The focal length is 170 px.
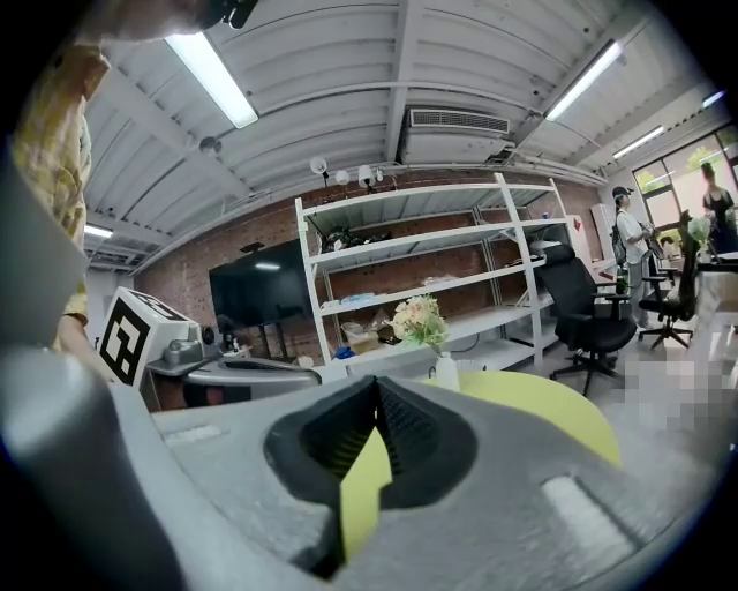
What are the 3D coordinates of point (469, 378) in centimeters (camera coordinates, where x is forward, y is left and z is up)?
(51.4, -32.8, -28.8)

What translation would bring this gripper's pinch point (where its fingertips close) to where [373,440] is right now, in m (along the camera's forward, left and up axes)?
(0.265, -0.007, -0.325)

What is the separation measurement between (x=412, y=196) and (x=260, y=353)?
2.641 meters

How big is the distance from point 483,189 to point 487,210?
2.416ft

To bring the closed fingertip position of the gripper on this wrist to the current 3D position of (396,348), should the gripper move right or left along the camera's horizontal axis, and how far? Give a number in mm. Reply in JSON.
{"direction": "right", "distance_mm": 199}

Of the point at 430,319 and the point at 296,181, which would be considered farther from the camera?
the point at 296,181

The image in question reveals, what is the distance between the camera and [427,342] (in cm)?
47.1

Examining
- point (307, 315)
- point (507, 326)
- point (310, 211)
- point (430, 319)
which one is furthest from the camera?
point (507, 326)

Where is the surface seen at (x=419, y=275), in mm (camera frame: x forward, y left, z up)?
(2088, -564, 217)

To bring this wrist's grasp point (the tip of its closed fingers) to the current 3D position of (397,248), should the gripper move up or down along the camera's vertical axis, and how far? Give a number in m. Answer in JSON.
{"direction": "up", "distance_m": 0.490}

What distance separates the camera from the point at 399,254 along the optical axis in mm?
2020

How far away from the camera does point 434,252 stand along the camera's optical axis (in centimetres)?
208.6

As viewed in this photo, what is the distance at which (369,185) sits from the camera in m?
1.541

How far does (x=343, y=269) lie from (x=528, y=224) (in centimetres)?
214.7

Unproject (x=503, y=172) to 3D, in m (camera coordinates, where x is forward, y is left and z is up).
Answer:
(2.164, -2.170, 2.007)

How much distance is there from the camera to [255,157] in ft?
5.215

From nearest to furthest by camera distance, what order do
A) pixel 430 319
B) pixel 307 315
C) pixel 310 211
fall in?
1. pixel 430 319
2. pixel 310 211
3. pixel 307 315

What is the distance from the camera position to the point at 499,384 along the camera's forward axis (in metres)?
0.420

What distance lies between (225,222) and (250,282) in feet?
4.742

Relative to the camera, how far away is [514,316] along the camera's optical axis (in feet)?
4.609

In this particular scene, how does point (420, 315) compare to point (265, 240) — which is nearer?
point (420, 315)

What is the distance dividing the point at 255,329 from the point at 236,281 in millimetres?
740

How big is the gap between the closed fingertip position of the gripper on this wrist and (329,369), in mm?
2176

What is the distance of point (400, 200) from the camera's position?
61.29 inches

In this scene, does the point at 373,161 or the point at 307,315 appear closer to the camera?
the point at 307,315

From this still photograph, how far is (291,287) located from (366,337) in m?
0.911

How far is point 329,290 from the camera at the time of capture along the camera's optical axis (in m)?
2.061
